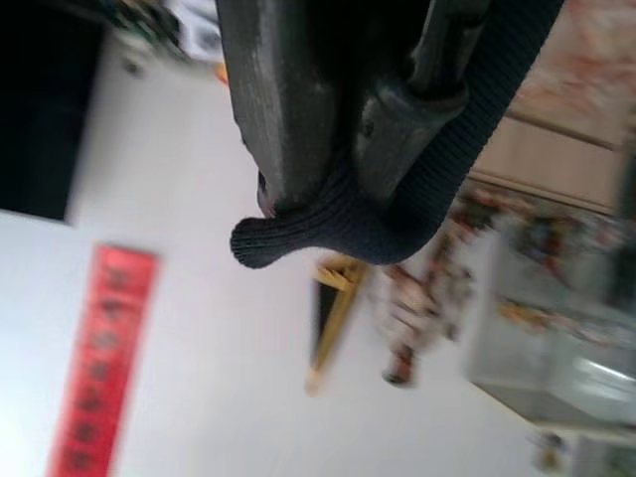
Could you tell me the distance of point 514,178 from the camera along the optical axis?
0.973 m

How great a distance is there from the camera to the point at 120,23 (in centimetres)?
114.5

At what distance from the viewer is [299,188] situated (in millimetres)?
71

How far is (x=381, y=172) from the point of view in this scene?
0.066 metres

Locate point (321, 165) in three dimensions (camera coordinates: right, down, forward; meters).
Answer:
(0.001, -0.014, 0.067)

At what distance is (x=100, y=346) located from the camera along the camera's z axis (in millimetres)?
1275

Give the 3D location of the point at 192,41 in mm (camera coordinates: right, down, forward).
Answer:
(-357, -583, 1111)

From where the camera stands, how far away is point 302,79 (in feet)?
0.238

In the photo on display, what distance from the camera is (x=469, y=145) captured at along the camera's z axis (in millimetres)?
84

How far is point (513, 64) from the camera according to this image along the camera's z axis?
8.2cm

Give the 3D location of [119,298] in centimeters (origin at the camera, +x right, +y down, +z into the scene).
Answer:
(-64.8, 17.1, 128.2)

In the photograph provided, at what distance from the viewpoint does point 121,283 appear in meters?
1.281
